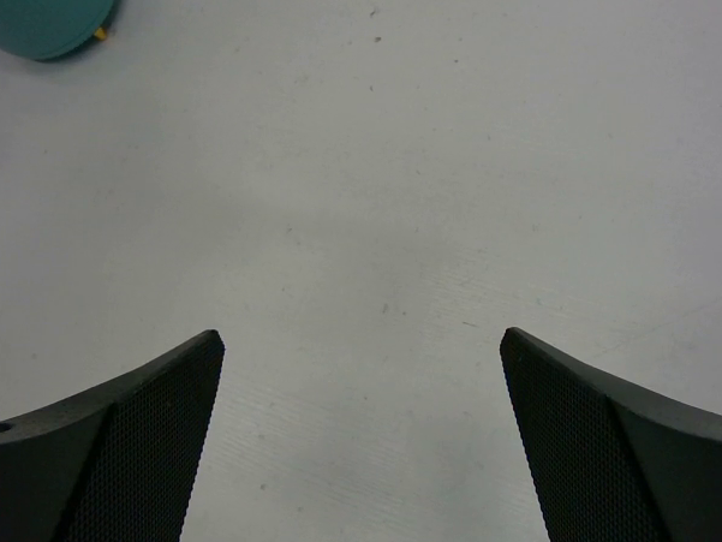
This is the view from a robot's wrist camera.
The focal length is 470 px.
Prompt: Let me check the distance from point (374,149) to point (559,299). [m] A rough figure will do.
Response: around 0.19 metres

Prompt: Tell me the distance between point (451,271) and point (403,191). [m] A rough figure will do.
Response: around 0.07 metres

Prompt: What's the depth to point (451,271)? [m] A rough figure will do.
Response: around 0.36 metres

Prompt: So how far away from us is point (559,299) in this picture? [m] A rough figure will do.
Response: around 0.34 metres

Prompt: Is point (135,459) or point (403,191) the nearer one?
Response: point (135,459)

